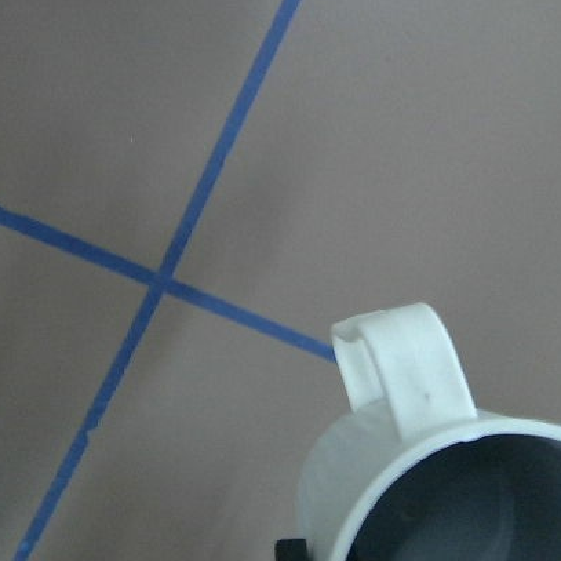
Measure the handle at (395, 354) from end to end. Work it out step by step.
Physical size ≈ 3.1 cm
Opposite edges: (382, 312), (420, 430)
Size in pixels = √((420 - 382)² + (430 - 312)²) = 124 px
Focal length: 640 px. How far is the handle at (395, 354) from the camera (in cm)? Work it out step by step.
Depth = focal length × physical size / size in pixels = 640 × 3.1 / 124 = 16.0 cm
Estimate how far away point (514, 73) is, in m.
0.445
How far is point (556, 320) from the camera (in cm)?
51.2
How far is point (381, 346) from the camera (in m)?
0.167
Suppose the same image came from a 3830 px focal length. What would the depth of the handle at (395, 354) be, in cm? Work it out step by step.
Depth = focal length × physical size / size in pixels = 3830 × 3.1 / 124 = 95.8 cm
